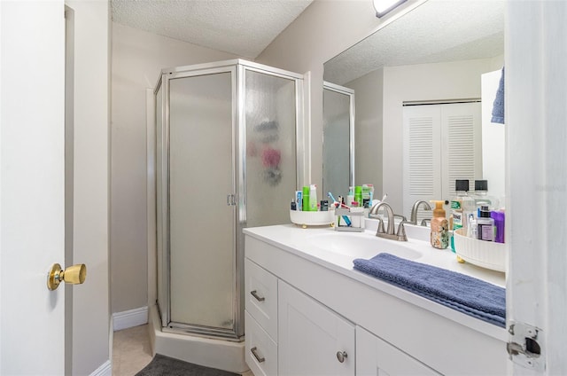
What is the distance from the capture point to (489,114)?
923mm

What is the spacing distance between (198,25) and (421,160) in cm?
190

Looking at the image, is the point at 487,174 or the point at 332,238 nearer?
the point at 487,174

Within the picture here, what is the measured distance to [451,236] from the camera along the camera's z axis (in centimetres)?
95

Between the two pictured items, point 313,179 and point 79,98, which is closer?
point 79,98

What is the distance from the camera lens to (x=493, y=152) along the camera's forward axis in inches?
36.3

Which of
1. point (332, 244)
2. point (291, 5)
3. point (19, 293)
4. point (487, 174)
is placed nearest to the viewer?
point (19, 293)

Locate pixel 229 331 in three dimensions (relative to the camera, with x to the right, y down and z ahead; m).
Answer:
(-0.33, 0.89, 1.69)

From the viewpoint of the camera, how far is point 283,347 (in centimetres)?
104

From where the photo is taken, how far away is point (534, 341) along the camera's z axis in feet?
0.94

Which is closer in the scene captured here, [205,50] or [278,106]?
[278,106]

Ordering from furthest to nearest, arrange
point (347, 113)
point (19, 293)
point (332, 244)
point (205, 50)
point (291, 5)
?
1. point (205, 50)
2. point (291, 5)
3. point (347, 113)
4. point (332, 244)
5. point (19, 293)

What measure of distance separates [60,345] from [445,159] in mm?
1293

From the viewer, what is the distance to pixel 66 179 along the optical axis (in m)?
1.27

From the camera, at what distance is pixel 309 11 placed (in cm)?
182

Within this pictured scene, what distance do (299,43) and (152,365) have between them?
7.52 ft

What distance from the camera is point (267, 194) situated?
70.7 inches

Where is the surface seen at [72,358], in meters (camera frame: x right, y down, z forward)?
(-0.98, 0.79, 1.26)

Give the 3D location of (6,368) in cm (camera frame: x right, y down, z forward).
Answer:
(-38, 25, 37)

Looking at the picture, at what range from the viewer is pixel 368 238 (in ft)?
3.83

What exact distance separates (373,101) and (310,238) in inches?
29.1

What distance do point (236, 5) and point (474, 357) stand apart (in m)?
2.14

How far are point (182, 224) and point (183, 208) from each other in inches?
4.3
